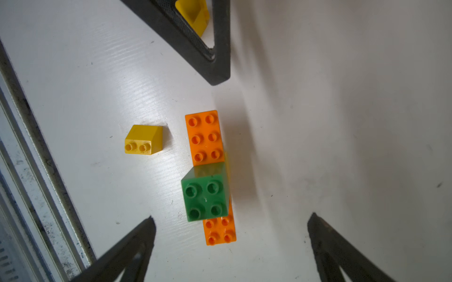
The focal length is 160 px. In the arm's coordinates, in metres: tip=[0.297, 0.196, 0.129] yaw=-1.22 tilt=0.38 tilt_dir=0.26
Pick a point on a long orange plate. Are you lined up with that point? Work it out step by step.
Long orange plate: pixel (204, 136)
Spot straight below the gripper: (227, 207)
Error right in the picture ≈ -0.022 m
Error up in the picture ≈ 0.047 m
Picture right, in the arm's axes = (cos(yaw), sin(yaw)) = (cos(-1.22), sin(-1.22)) = (0.344, -0.939)
Picture up, in the arm's axes = (-sin(yaw), cos(yaw)) = (0.939, 0.344)
Move = error right · picture right + error up · picture up = -0.022 · (0.344, -0.939) + 0.047 · (0.939, 0.344) = (0.037, 0.037) m
New position = tip + move = (0.297, 0.196) + (0.037, 0.037) = (0.334, 0.233) m
Length of the move = √(0.037² + 0.037²) = 0.052 m
Lined up (within 0.02 m)? 0.052 ≥ 0.02, so no
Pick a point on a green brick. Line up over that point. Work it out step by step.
Green brick: pixel (205, 195)
Spot straight below the gripper: (227, 207)
Error right in the picture ≈ -0.017 m
Error up in the picture ≈ 0.008 m
Picture right, in the arm's axes = (cos(yaw), sin(yaw)) = (cos(-1.22), sin(-1.22)) = (0.344, -0.939)
Picture up, in the arm's axes = (-sin(yaw), cos(yaw)) = (0.939, 0.344)
Move = error right · picture right + error up · picture up = -0.017 · (0.344, -0.939) + 0.008 · (0.939, 0.344) = (0.002, 0.019) m
New position = tip + move = (0.297, 0.196) + (0.002, 0.019) = (0.299, 0.215) m
Length of the move = √(0.002² + 0.019²) = 0.019 m
Already lined up (within 0.02 m)? 0.019 < 0.02, so yes
